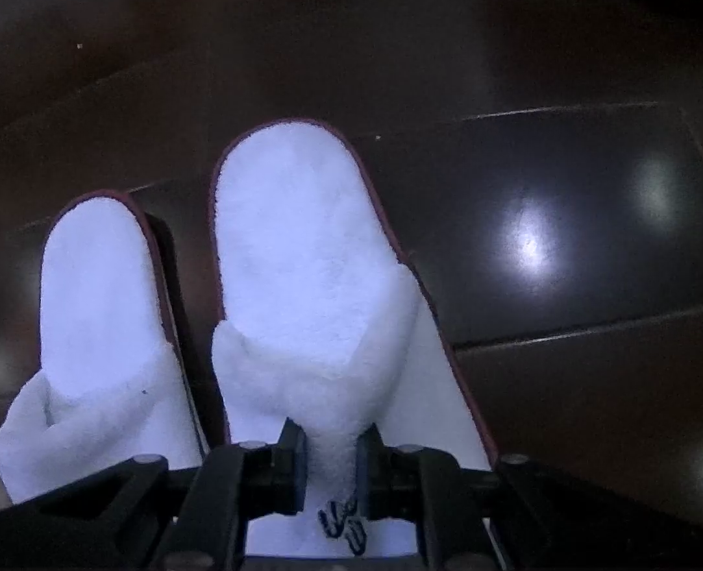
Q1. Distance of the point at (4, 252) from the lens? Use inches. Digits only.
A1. 10.4

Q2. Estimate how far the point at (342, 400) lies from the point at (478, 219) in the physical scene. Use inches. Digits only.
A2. 4.9

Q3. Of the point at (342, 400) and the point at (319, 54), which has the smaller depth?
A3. point at (342, 400)

